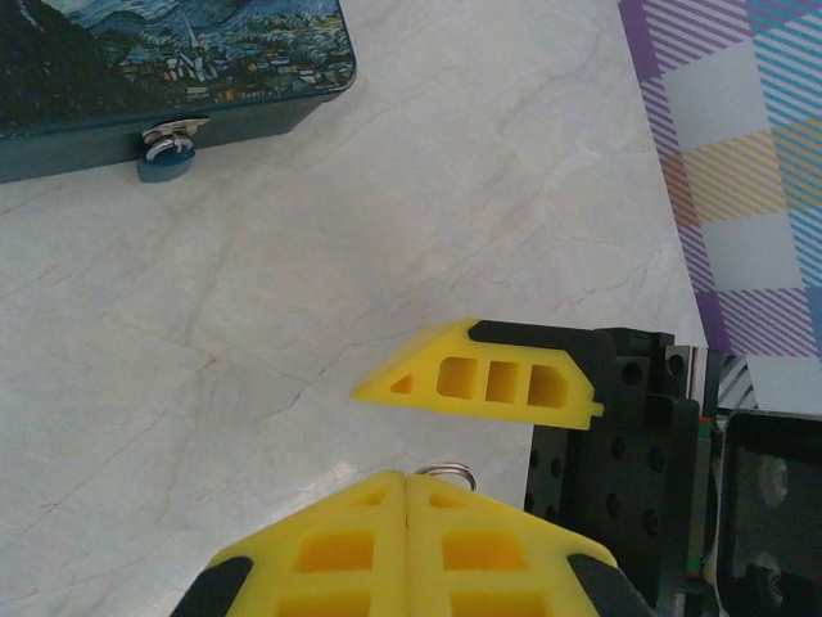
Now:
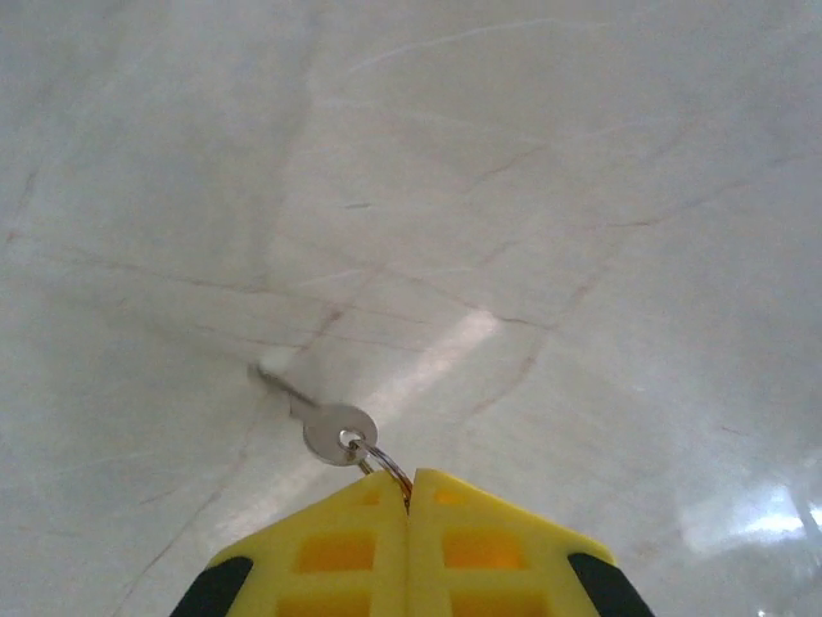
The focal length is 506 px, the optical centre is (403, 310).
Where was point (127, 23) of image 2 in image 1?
[161, 253]
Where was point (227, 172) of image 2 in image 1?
[182, 302]
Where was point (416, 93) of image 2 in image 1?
[256, 284]
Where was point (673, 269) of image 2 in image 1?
[370, 367]
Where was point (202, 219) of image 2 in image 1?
[170, 317]
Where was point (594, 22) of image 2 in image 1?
[330, 266]
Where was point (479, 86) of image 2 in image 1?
[281, 284]
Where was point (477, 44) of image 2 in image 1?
[282, 270]
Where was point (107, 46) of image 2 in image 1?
[152, 259]
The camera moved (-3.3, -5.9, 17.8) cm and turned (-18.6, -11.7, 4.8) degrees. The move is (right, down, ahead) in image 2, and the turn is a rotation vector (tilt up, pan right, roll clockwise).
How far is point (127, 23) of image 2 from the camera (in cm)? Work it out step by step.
Same point in image 1: (161, 253)
Lens distortion: small
Without the rotation = (161, 253) rotated by (18.6, 11.7, -4.8) degrees = (253, 102)
Shift in x = 253 - 127 = 126 px
Pixels from centre = 253 - 403 = -150 px
Depth = (focal length × move right - pixels from centre × move ahead) / shift = (506 × (-3.3) - (-150) × 17.8) / 126 = (-1669.8 - (-2670)) / 126 = 1000.2 / 126 = 7.9 cm
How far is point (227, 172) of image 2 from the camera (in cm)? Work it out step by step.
Same point in image 1: (182, 302)
Lens distortion: small
Without the rotation = (182, 302) rotated by (18.6, 11.7, -4.8) degrees = (282, 151)
Shift in x = 282 - 227 = 55 px
Pixels from centre = 282 - 403 = -121 px
Depth = (focal length × move right - pixels from centre × move ahead) / shift = (506 × (-3.3) - (-121) × 17.8) / 55 = (-1669.8 - (-2153.8)) / 55 = 484 / 55 = 8.8 cm
